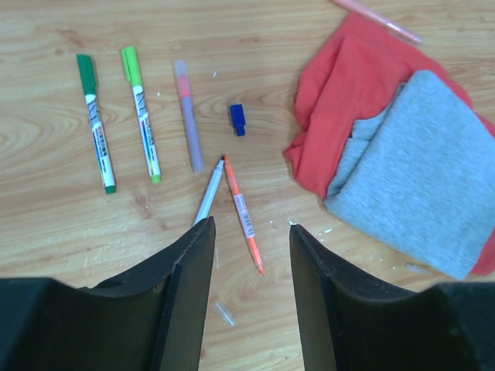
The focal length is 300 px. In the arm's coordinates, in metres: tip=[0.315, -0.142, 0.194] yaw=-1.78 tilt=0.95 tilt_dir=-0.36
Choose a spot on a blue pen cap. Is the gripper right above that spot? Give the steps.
Blue pen cap: at (237, 117)
Going straight down, the gripper lands at: (218, 214)
Offset right in the image ≈ 0.016 m
Offset up in the image ≈ 0.104 m
Image right, in the arm's axes = (cos(yaw), sin(yaw)) = (cos(-1.78), sin(-1.78)) = (-0.208, -0.978)
Image up, in the arm's axes = (-sin(yaw), cos(yaw)) = (0.978, -0.208)
Move = offset right * image right + offset up * image up = 0.016 * (-0.208, -0.978) + 0.104 * (0.978, -0.208) = (0.098, -0.037) m
New position = tip + move = (0.315, -0.142) + (0.098, -0.037) = (0.413, -0.179) m
Distance to move = sqrt(0.098^2 + (-0.037)^2) = 0.105 m
Lined up (within 0.02 m)? 0.105 >= 0.02, so no
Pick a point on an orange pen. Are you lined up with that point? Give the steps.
Orange pen: at (237, 196)
Going straight down, the gripper lands at: (218, 214)
Offset right in the image ≈ 0.018 m
Offset up in the image ≈ 0.019 m
Image right, in the arm's axes = (cos(yaw), sin(yaw)) = (cos(-1.78), sin(-1.78)) = (-0.208, -0.978)
Image up, in the arm's axes = (-sin(yaw), cos(yaw)) = (0.978, -0.208)
Move = offset right * image right + offset up * image up = 0.018 * (-0.208, -0.978) + 0.019 * (0.978, -0.208) = (0.015, -0.022) m
New position = tip + move = (0.315, -0.142) + (0.015, -0.022) = (0.330, -0.164) m
Distance to move = sqrt(0.015^2 + (-0.022)^2) = 0.027 m
Lined up (within 0.02 m)? 0.027 >= 0.02, so no
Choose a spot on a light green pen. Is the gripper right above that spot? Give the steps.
Light green pen: at (129, 54)
Going straight down, the gripper lands at: (218, 214)
Offset right in the image ≈ -0.096 m
Offset up in the image ≈ 0.159 m
Image right, in the arm's axes = (cos(yaw), sin(yaw)) = (cos(-1.78), sin(-1.78)) = (-0.208, -0.978)
Image up, in the arm's axes = (-sin(yaw), cos(yaw)) = (0.978, -0.208)
Move = offset right * image right + offset up * image up = -0.096 * (-0.208, -0.978) + 0.159 * (0.978, -0.208) = (0.175, 0.061) m
New position = tip + move = (0.315, -0.142) + (0.175, 0.061) = (0.490, -0.081) m
Distance to move = sqrt(0.175^2 + 0.061^2) = 0.185 m
Lined up (within 0.02 m)? 0.185 >= 0.02, so no
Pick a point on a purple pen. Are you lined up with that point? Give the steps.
Purple pen: at (181, 66)
Going straight down, the gripper lands at: (218, 214)
Offset right in the image ≈ -0.045 m
Offset up in the image ≈ 0.154 m
Image right, in the arm's axes = (cos(yaw), sin(yaw)) = (cos(-1.78), sin(-1.78)) = (-0.208, -0.978)
Image up, in the arm's axes = (-sin(yaw), cos(yaw)) = (0.978, -0.208)
Move = offset right * image right + offset up * image up = -0.045 * (-0.208, -0.978) + 0.154 * (0.978, -0.208) = (0.160, 0.012) m
New position = tip + move = (0.315, -0.142) + (0.160, 0.012) = (0.475, -0.130) m
Distance to move = sqrt(0.160^2 + 0.012^2) = 0.160 m
Lined up (within 0.02 m)? 0.160 >= 0.02, so no
